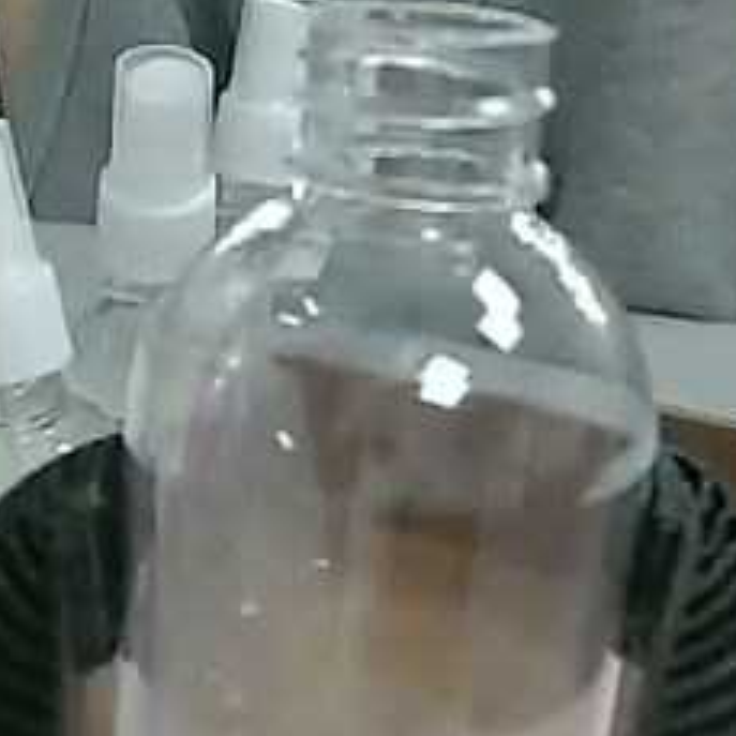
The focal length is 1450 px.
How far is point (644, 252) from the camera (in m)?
0.48
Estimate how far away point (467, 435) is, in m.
0.11
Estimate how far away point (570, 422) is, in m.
0.11
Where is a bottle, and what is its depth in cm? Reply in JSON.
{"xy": [393, 412], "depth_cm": 11.0}
